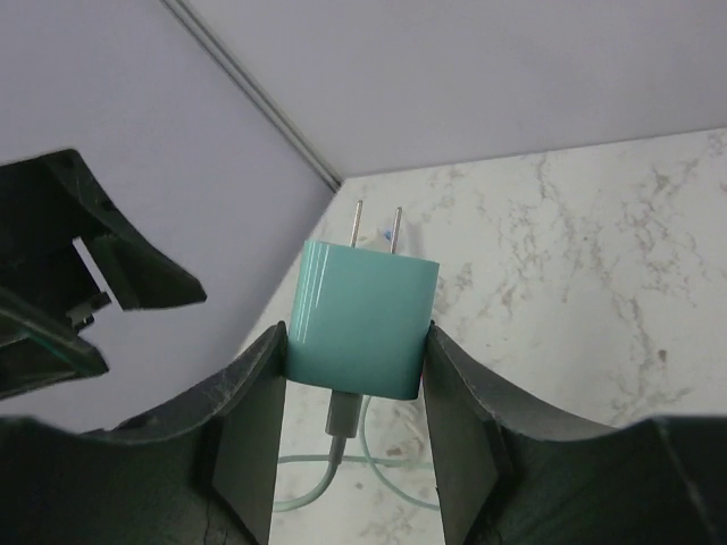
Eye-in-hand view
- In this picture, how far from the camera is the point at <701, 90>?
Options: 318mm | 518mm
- 518mm
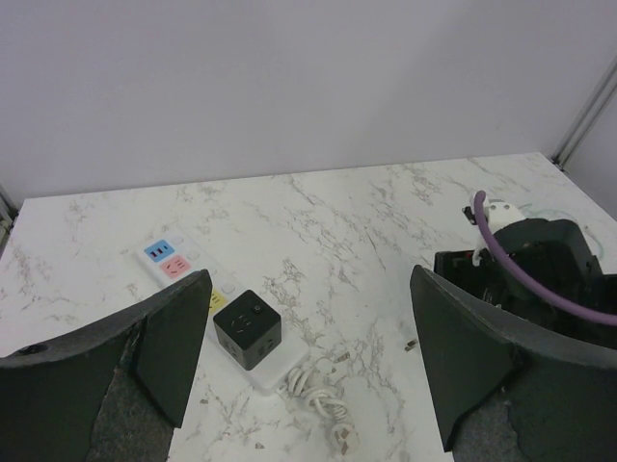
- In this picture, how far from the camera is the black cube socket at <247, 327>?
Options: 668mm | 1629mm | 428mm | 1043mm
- 428mm
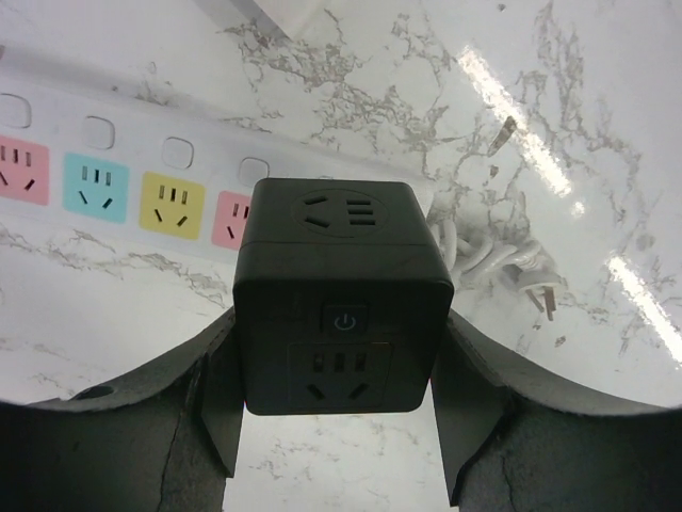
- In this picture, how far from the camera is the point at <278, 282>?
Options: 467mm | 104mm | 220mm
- 104mm
